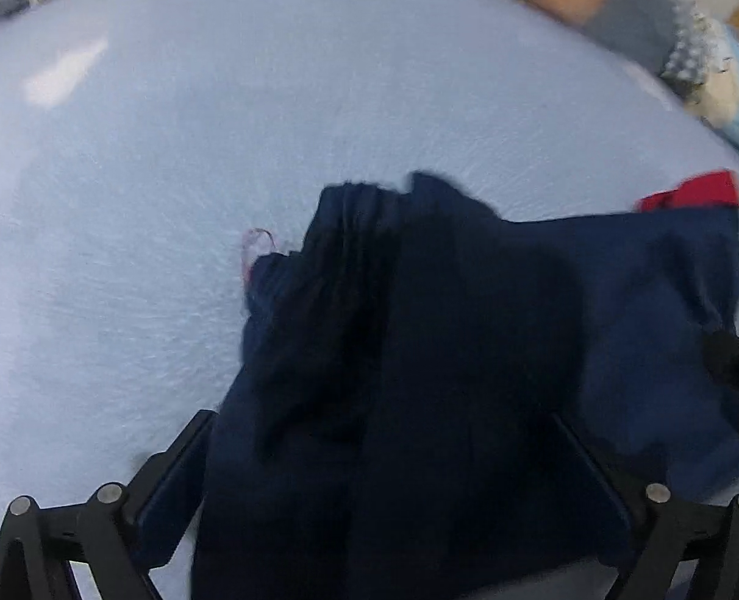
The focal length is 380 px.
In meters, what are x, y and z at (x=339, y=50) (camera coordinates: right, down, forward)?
(-0.021, -0.159, 0.202)

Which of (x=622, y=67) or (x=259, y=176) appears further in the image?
(x=622, y=67)

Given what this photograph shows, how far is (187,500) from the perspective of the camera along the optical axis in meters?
0.079

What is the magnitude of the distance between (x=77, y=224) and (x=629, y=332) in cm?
22.5

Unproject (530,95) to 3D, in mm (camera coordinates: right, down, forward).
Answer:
(112, -146, 221)

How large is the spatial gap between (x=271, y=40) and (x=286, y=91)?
0.065 m

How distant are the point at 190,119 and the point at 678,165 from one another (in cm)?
37.2

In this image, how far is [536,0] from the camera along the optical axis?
299 millimetres

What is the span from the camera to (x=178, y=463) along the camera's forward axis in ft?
0.254

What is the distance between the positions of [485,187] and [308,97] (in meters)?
0.104

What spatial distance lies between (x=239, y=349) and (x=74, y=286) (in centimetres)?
7.9

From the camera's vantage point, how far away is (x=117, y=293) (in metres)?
0.121

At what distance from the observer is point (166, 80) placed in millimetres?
172

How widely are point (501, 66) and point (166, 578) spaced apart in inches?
13.60

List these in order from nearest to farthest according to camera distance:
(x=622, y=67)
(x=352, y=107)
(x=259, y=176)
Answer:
(x=259, y=176)
(x=352, y=107)
(x=622, y=67)

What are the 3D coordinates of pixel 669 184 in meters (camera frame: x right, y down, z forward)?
(0.234, -0.093, 0.217)

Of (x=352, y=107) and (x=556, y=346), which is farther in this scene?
(x=352, y=107)

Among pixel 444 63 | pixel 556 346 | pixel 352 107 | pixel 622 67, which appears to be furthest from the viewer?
pixel 622 67

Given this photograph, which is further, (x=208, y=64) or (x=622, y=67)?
(x=622, y=67)

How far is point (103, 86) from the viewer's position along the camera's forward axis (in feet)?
0.545

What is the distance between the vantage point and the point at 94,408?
10.3cm

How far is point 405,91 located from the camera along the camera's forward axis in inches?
7.62

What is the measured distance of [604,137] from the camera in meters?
0.220
